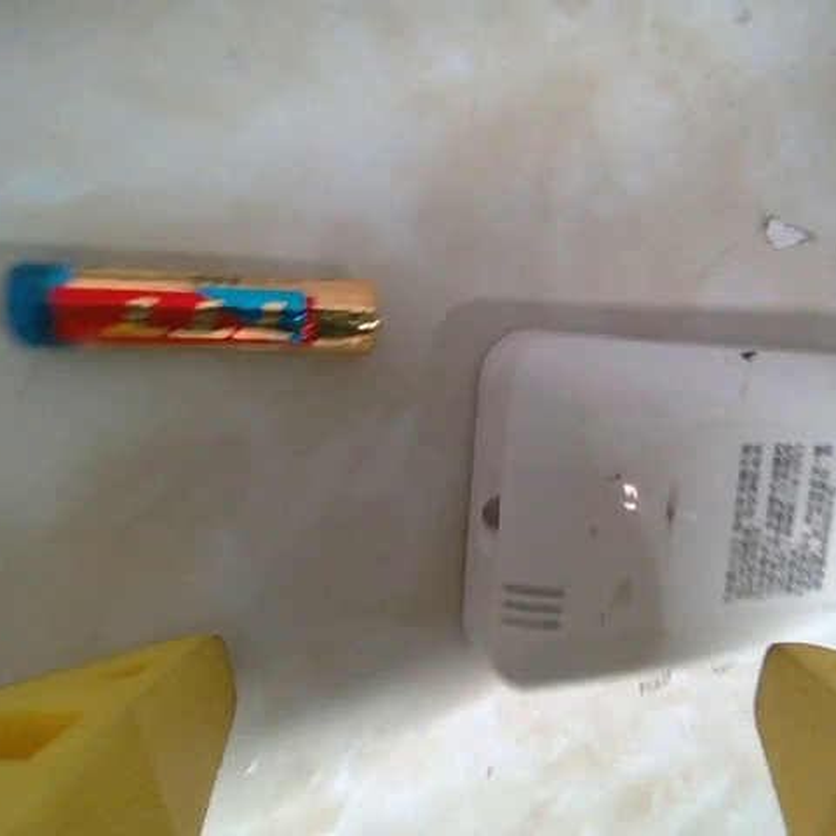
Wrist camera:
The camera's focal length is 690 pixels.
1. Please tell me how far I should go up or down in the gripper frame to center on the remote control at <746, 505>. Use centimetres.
1.3 cm up
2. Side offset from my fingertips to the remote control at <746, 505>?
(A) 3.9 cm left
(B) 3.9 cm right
B
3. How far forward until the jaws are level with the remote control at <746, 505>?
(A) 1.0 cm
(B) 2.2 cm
B
